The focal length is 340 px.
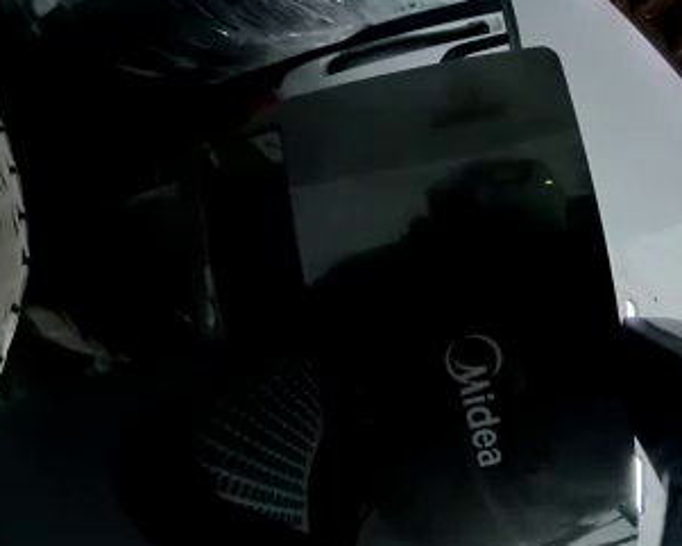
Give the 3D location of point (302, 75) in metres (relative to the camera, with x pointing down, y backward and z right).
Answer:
(-0.588, -0.983, -0.154)

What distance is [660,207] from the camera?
114.1 centimetres

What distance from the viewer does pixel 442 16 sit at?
30.54 inches

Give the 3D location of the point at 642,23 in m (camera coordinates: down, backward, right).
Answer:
(-1.061, -0.827, 1.292)

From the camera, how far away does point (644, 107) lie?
99.9 cm

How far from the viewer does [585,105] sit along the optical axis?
3.670 ft

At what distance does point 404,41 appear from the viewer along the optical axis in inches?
32.87

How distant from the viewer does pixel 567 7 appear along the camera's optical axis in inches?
38.76

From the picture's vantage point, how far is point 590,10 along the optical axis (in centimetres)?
94.1

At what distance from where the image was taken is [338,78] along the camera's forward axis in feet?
3.138

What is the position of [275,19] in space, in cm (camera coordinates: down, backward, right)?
(-38.6, -47.3, -13.6)

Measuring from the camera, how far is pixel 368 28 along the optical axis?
32.88 inches
